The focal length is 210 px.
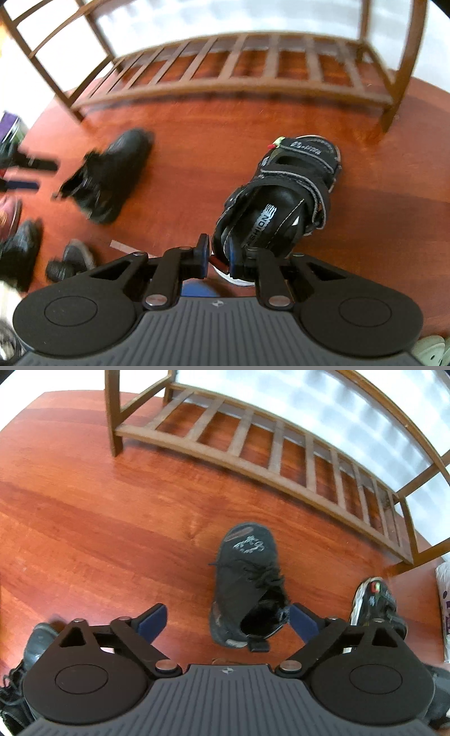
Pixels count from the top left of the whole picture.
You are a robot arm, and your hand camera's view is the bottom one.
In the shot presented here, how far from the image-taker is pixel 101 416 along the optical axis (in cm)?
31.3

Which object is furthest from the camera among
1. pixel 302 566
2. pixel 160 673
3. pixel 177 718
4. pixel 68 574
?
pixel 302 566

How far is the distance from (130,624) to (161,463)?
0.293 meters

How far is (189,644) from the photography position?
0.236 m

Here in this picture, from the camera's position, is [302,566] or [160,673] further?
[302,566]

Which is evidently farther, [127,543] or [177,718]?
[127,543]

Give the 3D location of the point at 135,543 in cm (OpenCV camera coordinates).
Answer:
(-12.1, -1.8, 25.7)

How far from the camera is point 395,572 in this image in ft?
1.333

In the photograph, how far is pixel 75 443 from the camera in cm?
27.6

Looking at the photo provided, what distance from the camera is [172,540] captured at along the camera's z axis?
27.4 cm

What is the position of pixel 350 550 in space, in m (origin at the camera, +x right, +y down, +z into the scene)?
(0.241, -0.014, 0.368)

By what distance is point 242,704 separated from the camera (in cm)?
4.7

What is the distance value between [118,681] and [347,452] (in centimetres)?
58.3

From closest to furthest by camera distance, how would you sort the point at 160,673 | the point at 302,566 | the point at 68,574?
1. the point at 160,673
2. the point at 68,574
3. the point at 302,566

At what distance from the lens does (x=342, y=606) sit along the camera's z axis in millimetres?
321

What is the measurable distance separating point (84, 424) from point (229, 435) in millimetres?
318

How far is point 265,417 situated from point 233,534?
0.301 m

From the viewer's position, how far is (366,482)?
0.463 meters

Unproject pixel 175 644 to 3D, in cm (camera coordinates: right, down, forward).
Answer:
(-6.3, 10.3, 23.1)

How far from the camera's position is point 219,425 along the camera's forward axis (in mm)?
387

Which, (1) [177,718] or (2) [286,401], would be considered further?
(2) [286,401]

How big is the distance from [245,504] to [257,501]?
27 millimetres

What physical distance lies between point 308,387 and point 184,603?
1.505 feet
